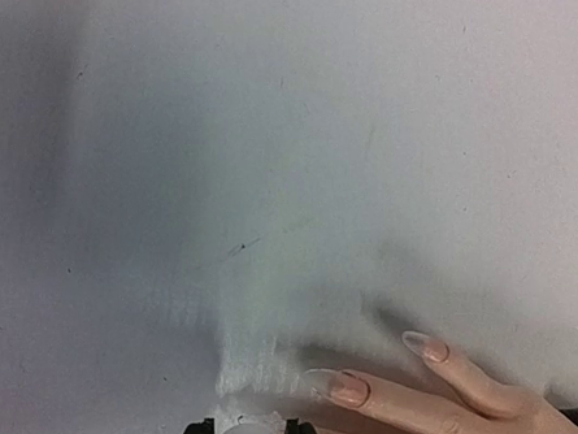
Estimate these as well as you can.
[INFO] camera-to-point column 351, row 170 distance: 15.9 centimetres.
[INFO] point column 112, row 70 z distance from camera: 12.4 centimetres.
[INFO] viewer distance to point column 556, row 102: 23.2 centimetres.
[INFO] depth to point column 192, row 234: 13.2 centimetres.
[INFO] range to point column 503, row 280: 19.4 centimetres.
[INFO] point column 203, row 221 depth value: 13.4 centimetres.
